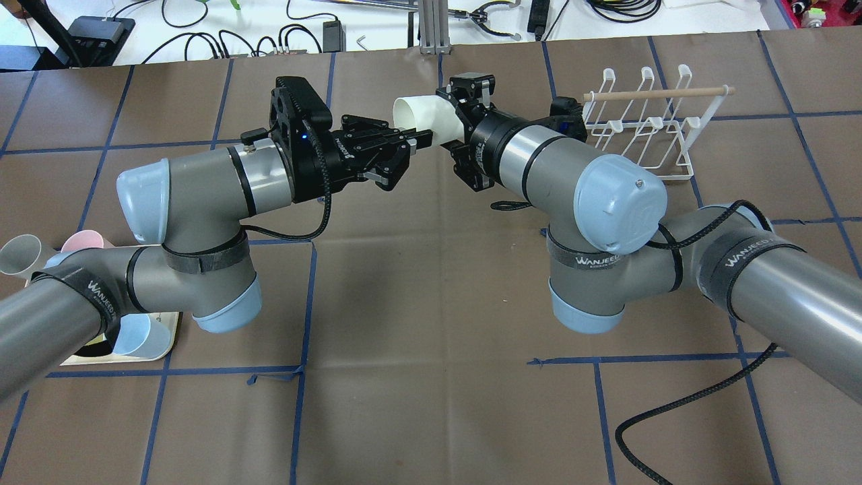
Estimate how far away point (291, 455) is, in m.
0.741
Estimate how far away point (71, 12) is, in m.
1.315
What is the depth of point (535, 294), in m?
0.829
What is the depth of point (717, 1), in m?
1.204
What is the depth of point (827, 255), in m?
0.829
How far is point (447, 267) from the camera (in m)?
0.858
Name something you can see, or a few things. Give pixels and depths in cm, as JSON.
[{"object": "black power adapter", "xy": [540, 9], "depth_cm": 120.7}, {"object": "reacher grabber tool", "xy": [480, 13], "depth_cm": 121.6}, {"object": "aluminium frame post", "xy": [434, 37], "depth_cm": 102.8}, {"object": "white cup drying rack", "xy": [679, 144], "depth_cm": 92.6}]
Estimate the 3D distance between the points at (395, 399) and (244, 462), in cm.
25.5
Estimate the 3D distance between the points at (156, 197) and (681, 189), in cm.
86.5
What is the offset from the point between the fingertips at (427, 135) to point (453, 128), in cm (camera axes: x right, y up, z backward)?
3.2, 0.8, -0.3
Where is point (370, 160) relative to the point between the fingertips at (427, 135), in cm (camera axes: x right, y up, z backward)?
-6.3, -4.3, 6.2
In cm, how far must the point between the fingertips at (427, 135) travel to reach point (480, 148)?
10.2
